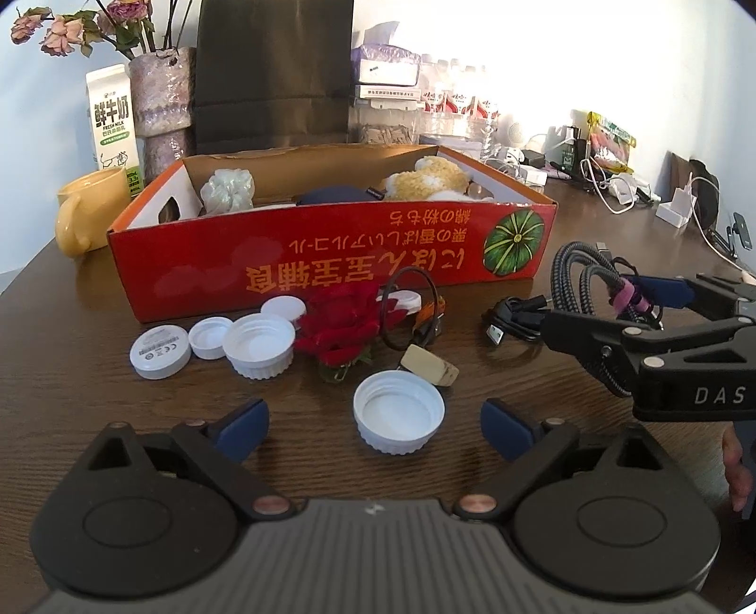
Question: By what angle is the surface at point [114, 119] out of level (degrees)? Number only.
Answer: 89

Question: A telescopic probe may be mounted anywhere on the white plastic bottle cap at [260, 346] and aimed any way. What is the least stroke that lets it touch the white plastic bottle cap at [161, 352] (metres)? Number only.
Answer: 0.024

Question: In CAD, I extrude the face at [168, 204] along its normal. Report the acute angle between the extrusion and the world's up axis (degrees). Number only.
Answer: 77

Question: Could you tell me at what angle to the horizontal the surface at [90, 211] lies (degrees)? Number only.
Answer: 89

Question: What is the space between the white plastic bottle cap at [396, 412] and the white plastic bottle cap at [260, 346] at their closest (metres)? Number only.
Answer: 0.043

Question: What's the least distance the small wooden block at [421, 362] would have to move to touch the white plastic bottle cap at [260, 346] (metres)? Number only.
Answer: 0.057

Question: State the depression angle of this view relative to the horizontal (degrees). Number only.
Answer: 36

